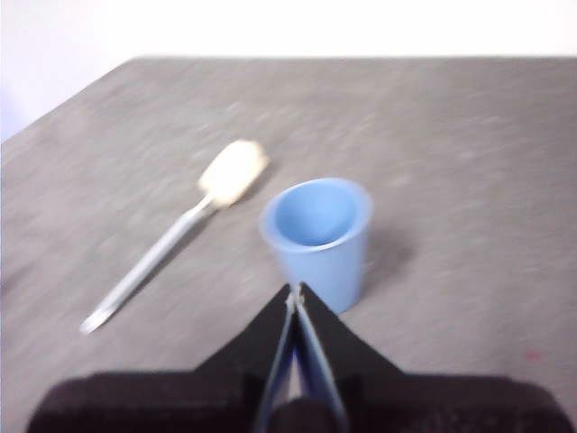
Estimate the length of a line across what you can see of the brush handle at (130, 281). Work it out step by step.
Actual size ≈ 20.2 cm
Edges: (84, 332), (209, 197)
Apparent size = sqrt((209 - 84)^2 + (332 - 197)^2) = 184 px
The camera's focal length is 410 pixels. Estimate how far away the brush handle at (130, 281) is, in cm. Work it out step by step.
Depth = focal length * actual size / apparent size = 410 * 20.2 / 184 = 45.0 cm
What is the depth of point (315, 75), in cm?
74.7
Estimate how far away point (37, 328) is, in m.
0.434
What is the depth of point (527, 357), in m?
0.319
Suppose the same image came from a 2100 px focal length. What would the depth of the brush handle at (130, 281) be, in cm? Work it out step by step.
Depth = focal length * actual size / apparent size = 2100 * 20.2 / 184 = 230.5 cm
